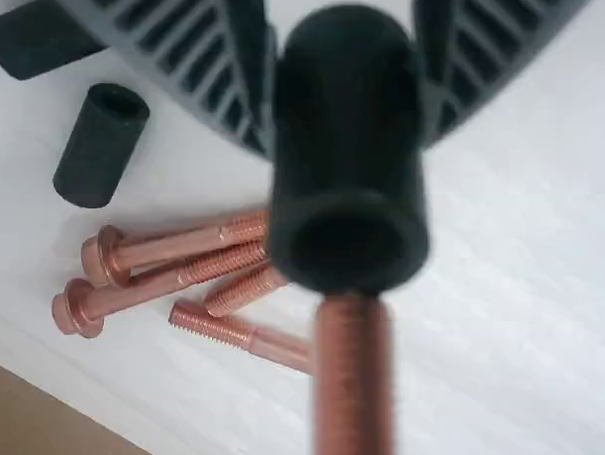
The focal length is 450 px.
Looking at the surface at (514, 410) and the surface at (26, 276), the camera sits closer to the surface at (514, 410).
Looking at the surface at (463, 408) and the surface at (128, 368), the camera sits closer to the surface at (463, 408).
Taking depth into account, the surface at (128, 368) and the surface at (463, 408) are 18.2 cm apart.
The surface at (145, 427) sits 23.7 cm from the camera.
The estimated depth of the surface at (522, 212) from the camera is 27.2 cm.
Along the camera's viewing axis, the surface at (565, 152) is 26.4 cm out.
